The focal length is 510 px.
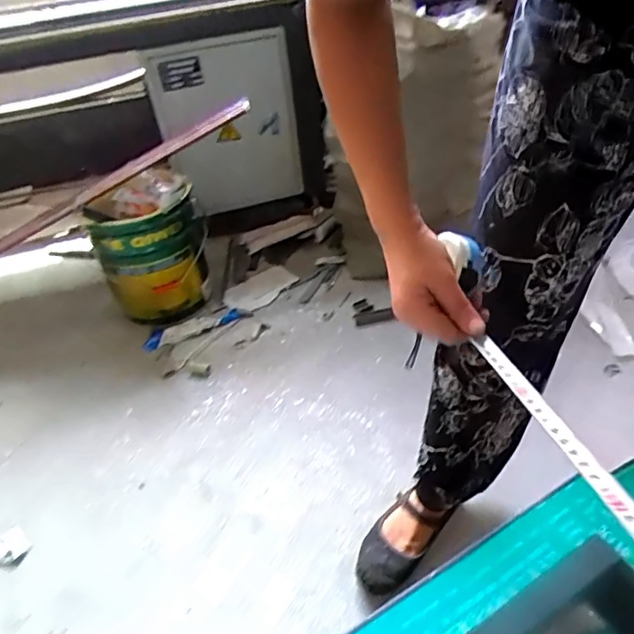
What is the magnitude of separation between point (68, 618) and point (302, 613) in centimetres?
39.0

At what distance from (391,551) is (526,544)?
0.475m

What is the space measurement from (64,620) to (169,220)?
857 millimetres

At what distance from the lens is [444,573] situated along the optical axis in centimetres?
39.8

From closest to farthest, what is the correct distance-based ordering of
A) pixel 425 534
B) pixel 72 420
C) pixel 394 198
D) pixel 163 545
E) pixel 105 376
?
1. pixel 394 198
2. pixel 425 534
3. pixel 163 545
4. pixel 72 420
5. pixel 105 376

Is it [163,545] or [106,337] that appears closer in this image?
[163,545]

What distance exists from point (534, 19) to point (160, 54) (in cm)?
115.3

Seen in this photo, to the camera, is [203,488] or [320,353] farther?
[320,353]

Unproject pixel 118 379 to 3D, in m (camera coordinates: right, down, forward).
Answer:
(-0.500, 0.157, 1.279)

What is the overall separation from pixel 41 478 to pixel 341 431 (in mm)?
645

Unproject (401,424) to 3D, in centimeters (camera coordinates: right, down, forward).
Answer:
(17.9, 22.9, 107.5)

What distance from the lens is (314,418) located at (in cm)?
112.7

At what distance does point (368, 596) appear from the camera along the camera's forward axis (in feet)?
2.679

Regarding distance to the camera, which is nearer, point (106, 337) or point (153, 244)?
point (153, 244)

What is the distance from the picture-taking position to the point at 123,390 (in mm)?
1253

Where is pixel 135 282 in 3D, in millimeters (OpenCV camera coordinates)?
(-506, -97, 1410)

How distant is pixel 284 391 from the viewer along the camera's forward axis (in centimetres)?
120.5

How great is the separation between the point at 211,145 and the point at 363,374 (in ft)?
2.581

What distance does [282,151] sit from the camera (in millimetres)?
1598

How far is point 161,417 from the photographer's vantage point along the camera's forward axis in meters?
1.181

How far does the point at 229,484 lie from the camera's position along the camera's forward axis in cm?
101.8

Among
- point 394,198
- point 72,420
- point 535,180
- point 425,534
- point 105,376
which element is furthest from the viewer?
point 105,376

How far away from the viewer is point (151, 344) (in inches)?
52.96
